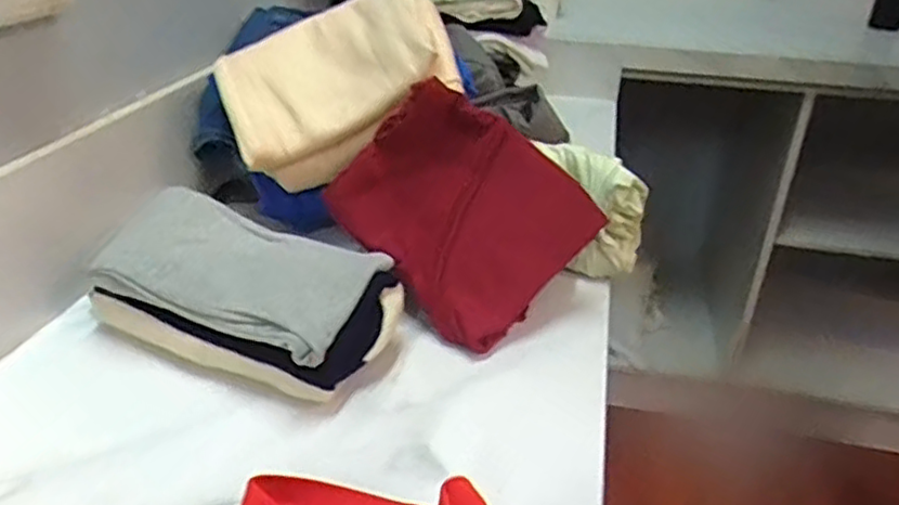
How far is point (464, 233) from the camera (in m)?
0.622
